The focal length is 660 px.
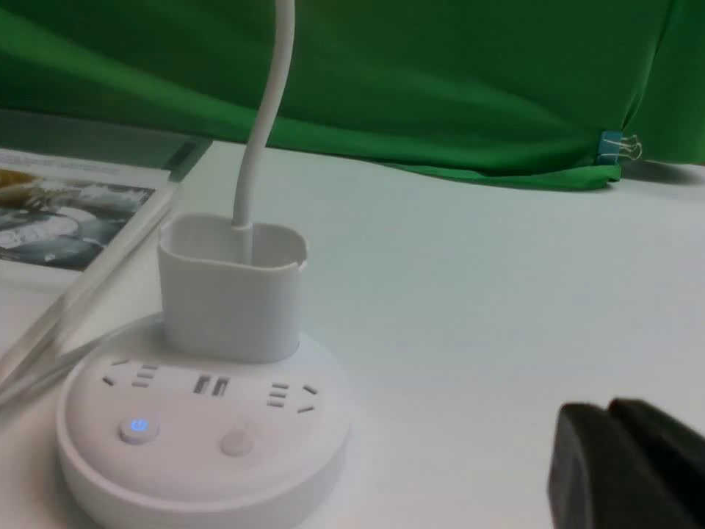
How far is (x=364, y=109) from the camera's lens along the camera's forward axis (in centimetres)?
55.7

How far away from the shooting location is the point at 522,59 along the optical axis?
519 millimetres

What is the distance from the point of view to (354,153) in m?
0.572

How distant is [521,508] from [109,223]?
281 millimetres

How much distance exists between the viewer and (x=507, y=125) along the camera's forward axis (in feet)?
1.798

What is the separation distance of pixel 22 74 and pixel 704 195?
0.591 meters

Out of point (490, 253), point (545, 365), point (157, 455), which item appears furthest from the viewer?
point (490, 253)

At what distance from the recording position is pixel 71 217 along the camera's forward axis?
403 millimetres

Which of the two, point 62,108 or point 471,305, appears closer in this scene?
point 471,305

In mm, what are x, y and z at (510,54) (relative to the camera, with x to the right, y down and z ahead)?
(122, -162, 518)

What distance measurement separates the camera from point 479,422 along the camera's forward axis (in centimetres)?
32.7

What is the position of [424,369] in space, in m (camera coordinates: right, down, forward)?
(0.038, 0.056, 0.357)

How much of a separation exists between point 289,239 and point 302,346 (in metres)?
0.055

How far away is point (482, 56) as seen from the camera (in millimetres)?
522

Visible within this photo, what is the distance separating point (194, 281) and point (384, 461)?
118 millimetres

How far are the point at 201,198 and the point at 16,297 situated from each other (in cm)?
18.2

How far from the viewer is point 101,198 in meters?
0.427

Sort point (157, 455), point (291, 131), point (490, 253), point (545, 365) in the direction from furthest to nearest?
point (291, 131) → point (490, 253) → point (545, 365) → point (157, 455)

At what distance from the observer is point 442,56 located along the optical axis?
52.6 centimetres

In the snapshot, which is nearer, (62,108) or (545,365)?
(545,365)

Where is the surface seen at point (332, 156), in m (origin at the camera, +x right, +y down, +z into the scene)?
(-0.017, -0.093, 0.570)

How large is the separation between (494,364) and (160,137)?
35.0 centimetres
